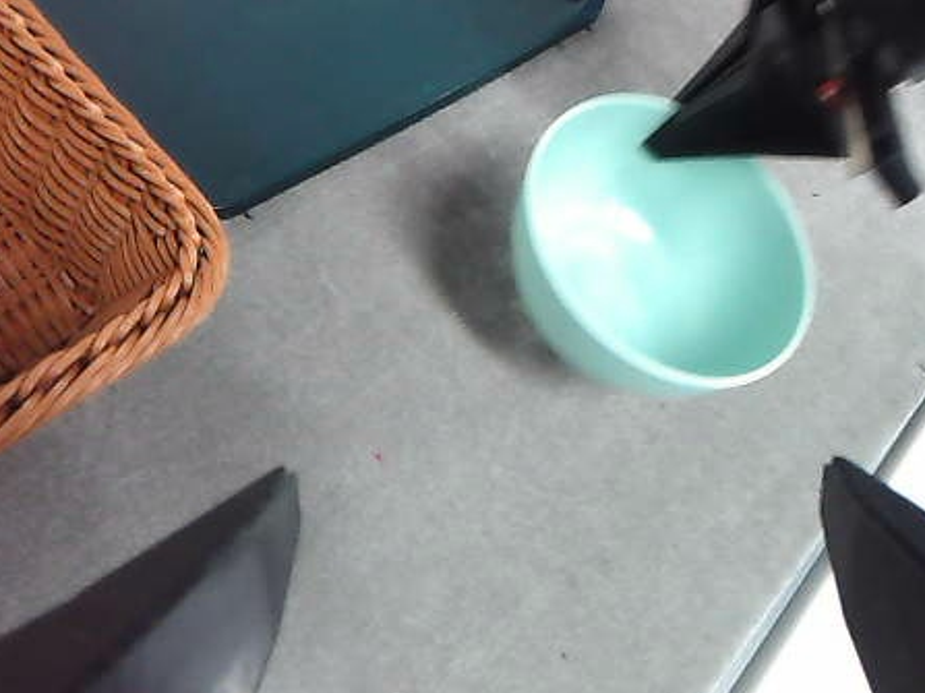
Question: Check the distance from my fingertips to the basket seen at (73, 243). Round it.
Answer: about 0.26 m

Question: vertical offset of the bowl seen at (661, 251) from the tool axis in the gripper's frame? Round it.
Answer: down: 0.07 m

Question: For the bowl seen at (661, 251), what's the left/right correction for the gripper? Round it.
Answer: right: 0.04 m

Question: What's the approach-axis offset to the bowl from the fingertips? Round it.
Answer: about 0.29 m

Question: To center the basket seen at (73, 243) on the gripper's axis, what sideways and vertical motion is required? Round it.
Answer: left: 0.17 m / down: 0.04 m

